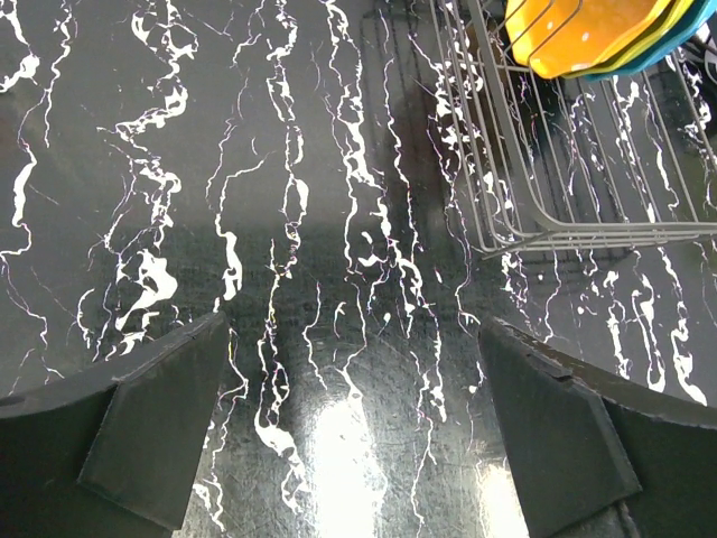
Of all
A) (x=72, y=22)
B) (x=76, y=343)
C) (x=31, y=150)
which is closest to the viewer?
(x=76, y=343)

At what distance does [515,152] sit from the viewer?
0.280 m

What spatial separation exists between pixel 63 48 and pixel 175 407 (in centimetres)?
36.4

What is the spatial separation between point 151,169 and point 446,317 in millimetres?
260

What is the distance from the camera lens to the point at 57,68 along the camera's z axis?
1.093ft

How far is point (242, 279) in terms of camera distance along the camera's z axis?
32.6 centimetres

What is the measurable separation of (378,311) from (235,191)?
0.147 metres

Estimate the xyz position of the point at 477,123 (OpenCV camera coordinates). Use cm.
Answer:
(11.6, -14.7, 42.9)

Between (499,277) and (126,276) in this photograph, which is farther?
(499,277)

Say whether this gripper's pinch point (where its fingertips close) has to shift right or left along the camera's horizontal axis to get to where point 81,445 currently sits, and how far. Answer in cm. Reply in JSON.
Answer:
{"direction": "left", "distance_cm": 4.4}

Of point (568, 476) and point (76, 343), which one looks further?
point (76, 343)

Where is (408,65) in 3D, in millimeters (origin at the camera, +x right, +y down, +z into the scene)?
(47, -204, 427)

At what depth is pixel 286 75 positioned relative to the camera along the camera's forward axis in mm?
386

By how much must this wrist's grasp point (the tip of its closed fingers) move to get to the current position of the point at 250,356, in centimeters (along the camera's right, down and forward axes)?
(-7.7, 4.1, 16.3)

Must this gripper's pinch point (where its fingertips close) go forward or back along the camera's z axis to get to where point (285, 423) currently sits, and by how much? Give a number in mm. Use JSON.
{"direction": "forward", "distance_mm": 157}

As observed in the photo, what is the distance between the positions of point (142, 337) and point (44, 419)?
257 mm

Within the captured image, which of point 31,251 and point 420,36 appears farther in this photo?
point 420,36

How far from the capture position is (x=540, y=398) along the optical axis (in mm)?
103

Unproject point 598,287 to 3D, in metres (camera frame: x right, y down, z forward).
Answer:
(0.227, 0.014, 0.413)

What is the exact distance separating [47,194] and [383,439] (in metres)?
0.299

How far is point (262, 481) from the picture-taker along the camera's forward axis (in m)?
0.292

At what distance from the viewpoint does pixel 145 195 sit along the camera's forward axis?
324mm

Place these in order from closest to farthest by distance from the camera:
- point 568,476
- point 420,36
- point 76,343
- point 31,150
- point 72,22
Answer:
1. point 568,476
2. point 76,343
3. point 31,150
4. point 72,22
5. point 420,36

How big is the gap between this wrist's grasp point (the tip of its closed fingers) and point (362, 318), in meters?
0.194

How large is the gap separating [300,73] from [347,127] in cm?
6.6

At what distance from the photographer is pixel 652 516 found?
0.219ft

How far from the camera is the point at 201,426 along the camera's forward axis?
12.4 cm
